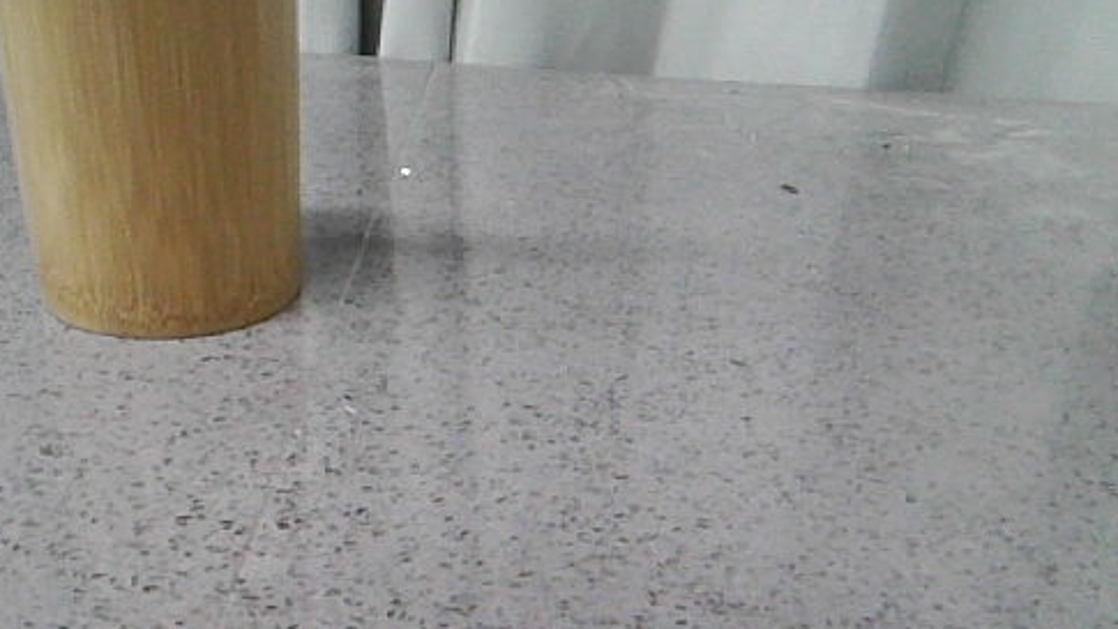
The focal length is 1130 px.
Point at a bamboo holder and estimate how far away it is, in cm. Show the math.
Location: (146, 107)
Edges: (5, 112), (298, 112)
Size in pixels = 298 − 5 = 293 px
Actual size ≈ 7.8 cm
Depth = focal length × actual size / size in pixels = 1130 × 7.8 / 293 = 30.1 cm
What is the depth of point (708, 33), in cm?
66.1
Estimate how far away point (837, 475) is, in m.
0.283
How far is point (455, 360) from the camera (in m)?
0.327
